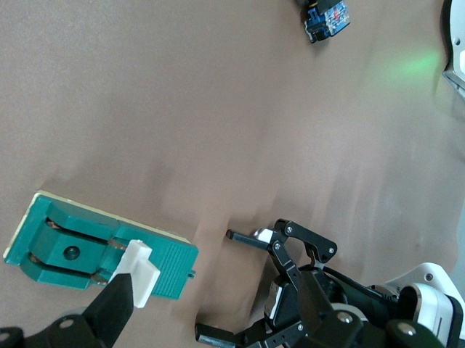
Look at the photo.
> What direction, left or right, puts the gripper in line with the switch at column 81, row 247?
left
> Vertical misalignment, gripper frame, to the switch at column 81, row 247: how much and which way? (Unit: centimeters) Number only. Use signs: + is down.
-1.6
